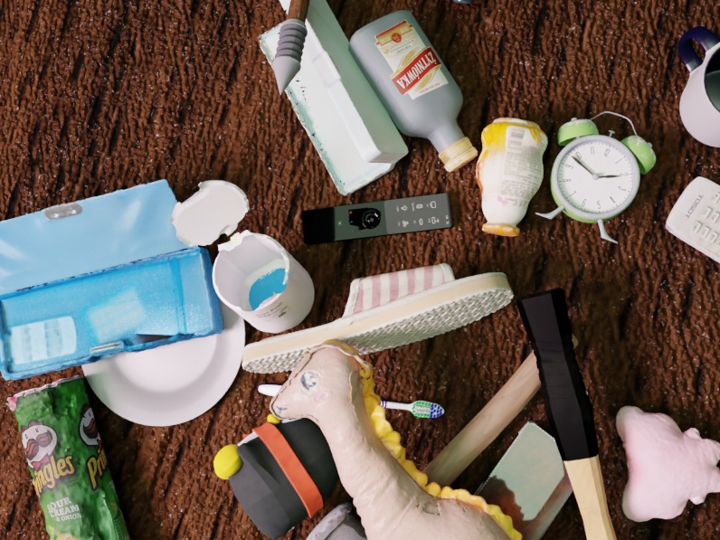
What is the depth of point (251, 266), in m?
0.732
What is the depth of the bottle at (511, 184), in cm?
78.8
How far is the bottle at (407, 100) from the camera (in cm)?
81.2
